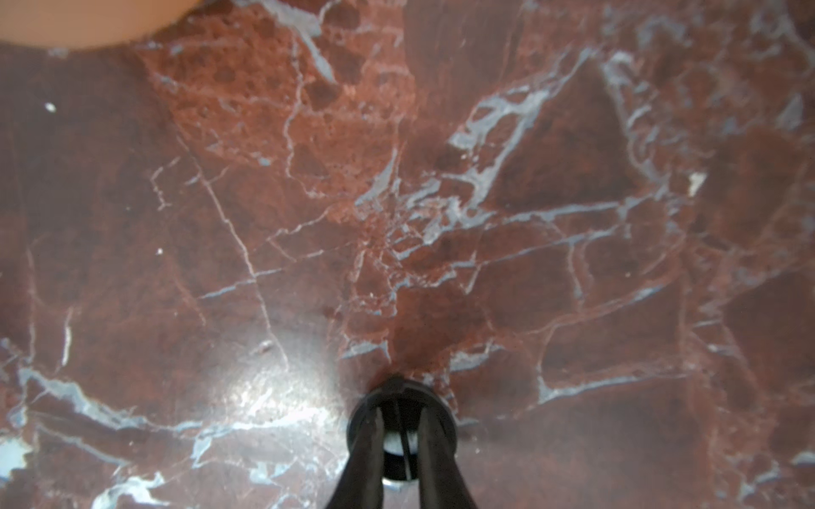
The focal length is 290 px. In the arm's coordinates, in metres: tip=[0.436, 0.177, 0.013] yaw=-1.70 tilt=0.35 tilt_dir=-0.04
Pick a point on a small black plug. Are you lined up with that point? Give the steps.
Small black plug: pixel (399, 396)
Where the gripper would land: (400, 419)
Gap right in the picture ≈ 0.000 m
Gap up in the picture ≈ 0.009 m
Picture right, in the arm's axes = (cos(yaw), sin(yaw)) = (cos(-1.70), sin(-1.70)) = (-0.129, -0.992)
Picture up, in the arm's axes = (-sin(yaw), cos(yaw)) = (0.992, -0.129)
Move = gap right · picture right + gap up · picture up = 0.000 · (-0.129, -0.992) + 0.009 · (0.992, -0.129) = (0.009, -0.001) m
Goal = tip + move = (0.436, 0.177) + (0.009, -0.001) = (0.445, 0.176) m
Length of the move = √(0.009² + (-0.001)²) = 0.009 m
Lined up (within 0.02 m)? 0.009 < 0.02, so yes
